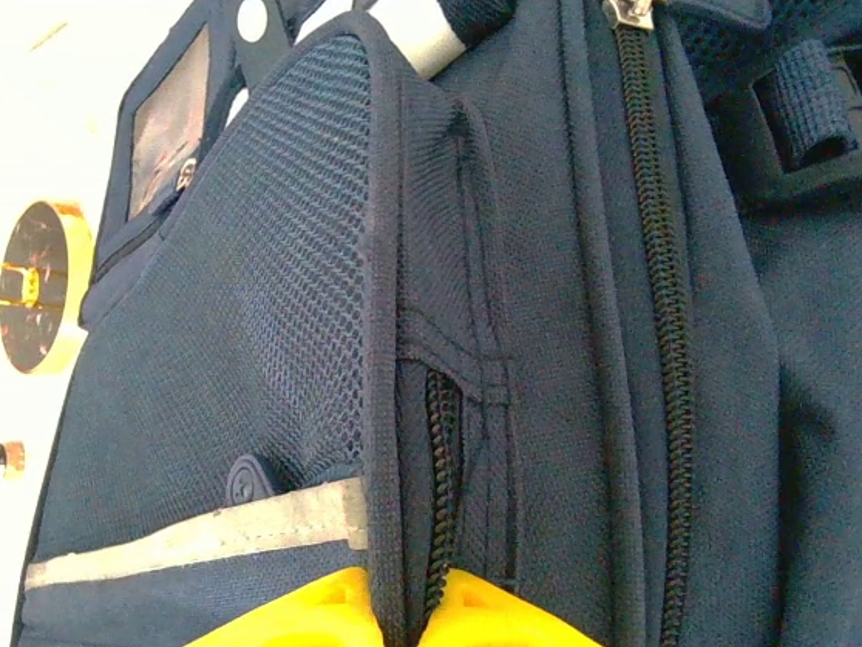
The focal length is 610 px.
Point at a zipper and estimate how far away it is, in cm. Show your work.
Pixel: (442, 389)
Edge pixels: (442, 596), (443, 376)
Apparent span = √((443 − 442)² + (596 − 376)²) = 220 px
Real span ≈ 3.2 cm
Distance = focal length × real span ÷ apparent span = 610 × 3.2 ÷ 220 = 8.9 cm
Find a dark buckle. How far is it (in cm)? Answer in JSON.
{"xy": [861, 65], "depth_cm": 15.0}
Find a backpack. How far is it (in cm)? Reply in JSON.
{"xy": [510, 300], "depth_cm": 11.3}
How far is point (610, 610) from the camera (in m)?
0.11
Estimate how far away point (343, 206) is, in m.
0.10
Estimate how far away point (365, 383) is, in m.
0.09
